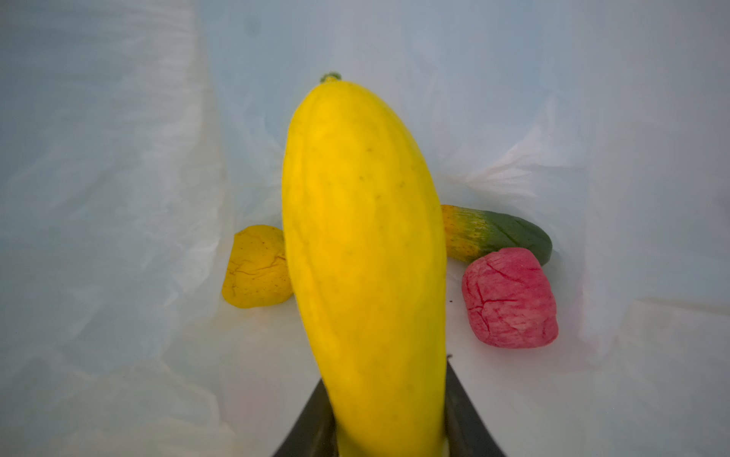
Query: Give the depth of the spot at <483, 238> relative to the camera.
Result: Approx. 9.4 inches
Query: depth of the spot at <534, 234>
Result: Approx. 9.3 inches
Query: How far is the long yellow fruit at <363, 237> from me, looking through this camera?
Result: Approx. 2.3 inches
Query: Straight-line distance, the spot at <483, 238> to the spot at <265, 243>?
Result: Approx. 7.9 inches
